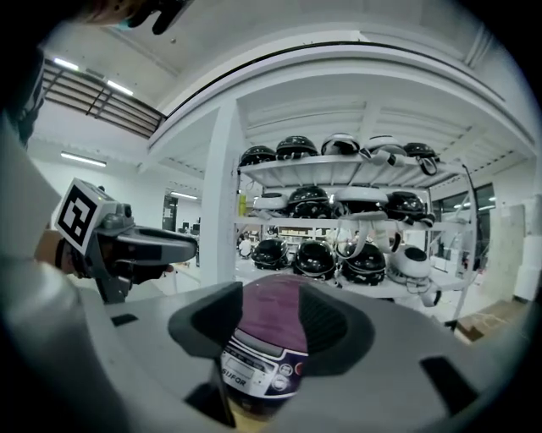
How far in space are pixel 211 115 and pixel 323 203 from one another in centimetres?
154.0

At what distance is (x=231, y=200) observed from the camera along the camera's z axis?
100.5cm

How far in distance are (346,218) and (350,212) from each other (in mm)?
40

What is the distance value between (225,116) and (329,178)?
1.143m

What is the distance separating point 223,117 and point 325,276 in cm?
160.8

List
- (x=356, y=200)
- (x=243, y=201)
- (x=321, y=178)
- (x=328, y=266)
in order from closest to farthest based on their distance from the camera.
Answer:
(x=356, y=200)
(x=328, y=266)
(x=243, y=201)
(x=321, y=178)

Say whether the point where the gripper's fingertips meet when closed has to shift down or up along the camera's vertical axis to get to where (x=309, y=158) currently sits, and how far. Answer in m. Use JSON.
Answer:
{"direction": "up", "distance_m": 0.445}

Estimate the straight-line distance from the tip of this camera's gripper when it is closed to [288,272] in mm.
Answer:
935

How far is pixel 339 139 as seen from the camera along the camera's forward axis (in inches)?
26.42

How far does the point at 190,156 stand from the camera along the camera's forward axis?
95.95 inches

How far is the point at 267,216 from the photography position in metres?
0.858

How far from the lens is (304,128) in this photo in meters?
1.678

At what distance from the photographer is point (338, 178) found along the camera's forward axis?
1.076m

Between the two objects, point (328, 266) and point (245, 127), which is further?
point (245, 127)

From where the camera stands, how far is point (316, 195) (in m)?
0.796

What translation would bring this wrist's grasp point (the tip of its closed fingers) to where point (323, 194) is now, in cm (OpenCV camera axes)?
(35.3, -21.3, 71.7)

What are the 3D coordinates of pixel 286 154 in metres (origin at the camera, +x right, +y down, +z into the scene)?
(0.101, -0.432, 0.817)

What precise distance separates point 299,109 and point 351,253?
174.6 cm

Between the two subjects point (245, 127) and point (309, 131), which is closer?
point (245, 127)

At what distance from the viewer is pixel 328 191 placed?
129.2cm

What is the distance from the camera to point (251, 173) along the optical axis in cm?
106.5

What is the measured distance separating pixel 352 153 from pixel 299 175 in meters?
0.501

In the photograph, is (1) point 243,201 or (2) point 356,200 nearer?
(2) point 356,200

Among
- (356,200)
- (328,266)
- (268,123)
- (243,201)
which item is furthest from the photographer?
(268,123)

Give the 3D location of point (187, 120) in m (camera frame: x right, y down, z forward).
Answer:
(-1.143, -1.321, 1.299)

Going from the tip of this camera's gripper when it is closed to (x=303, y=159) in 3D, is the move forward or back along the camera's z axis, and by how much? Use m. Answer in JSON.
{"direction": "forward", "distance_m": 0.693}

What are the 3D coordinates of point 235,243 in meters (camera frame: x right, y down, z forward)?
(-0.299, 0.213, 1.031)
